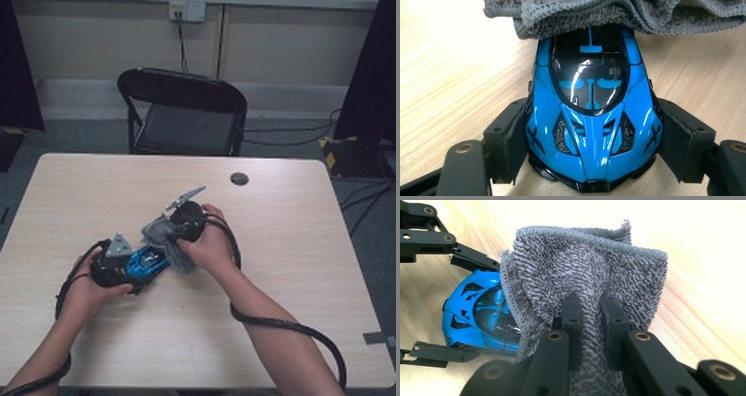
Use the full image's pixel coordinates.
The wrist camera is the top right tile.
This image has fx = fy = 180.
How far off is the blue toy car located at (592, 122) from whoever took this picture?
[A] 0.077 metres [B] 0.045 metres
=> [A] 0.077 metres
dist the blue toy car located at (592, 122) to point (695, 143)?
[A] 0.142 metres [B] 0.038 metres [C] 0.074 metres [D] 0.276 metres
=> [B] 0.038 metres
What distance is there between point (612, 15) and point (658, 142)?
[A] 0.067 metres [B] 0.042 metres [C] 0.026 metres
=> [A] 0.067 metres
